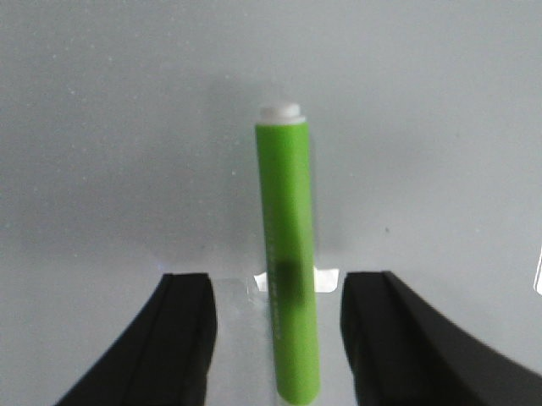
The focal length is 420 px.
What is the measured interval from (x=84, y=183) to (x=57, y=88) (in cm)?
2.9

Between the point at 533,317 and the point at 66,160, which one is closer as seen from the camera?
the point at 66,160

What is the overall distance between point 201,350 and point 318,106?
78 mm

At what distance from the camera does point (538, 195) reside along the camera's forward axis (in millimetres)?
143

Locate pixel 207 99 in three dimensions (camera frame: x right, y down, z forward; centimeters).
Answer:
(-1.8, -2.8, 12.6)

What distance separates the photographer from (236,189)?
0.133 meters

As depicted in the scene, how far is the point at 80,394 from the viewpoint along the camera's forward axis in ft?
0.231

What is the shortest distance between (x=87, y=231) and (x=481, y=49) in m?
0.135

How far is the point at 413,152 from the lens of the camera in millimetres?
136

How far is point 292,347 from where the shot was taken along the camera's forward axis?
5.36 inches

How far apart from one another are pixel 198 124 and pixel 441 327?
0.085m

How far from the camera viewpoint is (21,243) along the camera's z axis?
0.428 ft

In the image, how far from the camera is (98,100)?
12.3 centimetres

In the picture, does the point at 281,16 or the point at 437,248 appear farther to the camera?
the point at 437,248

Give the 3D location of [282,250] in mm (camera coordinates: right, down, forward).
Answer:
(4, 17, 126)

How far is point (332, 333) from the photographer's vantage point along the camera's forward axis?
0.148 meters

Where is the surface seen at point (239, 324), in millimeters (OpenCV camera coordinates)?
(-10, 45, 144)

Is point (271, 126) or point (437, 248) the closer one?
point (271, 126)

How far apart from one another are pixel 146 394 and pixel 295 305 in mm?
68

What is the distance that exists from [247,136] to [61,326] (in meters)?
0.087

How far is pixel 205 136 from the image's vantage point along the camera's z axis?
0.128 meters
